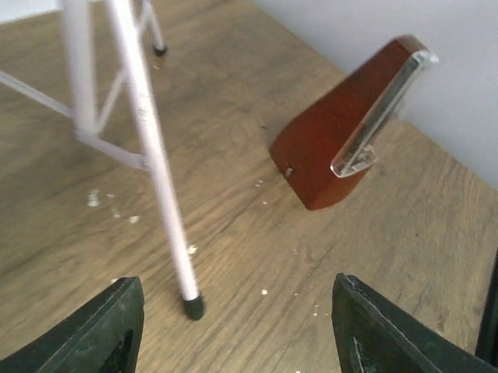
### How far must I translate sideways so my jaws align with the thin metal rod @ column 60, row 109? Roughly is fine.
0.17 m left

### Would moving the gripper 0.1 m in its pointing direction leave it still before the thin metal rod @ column 60, row 109?
yes

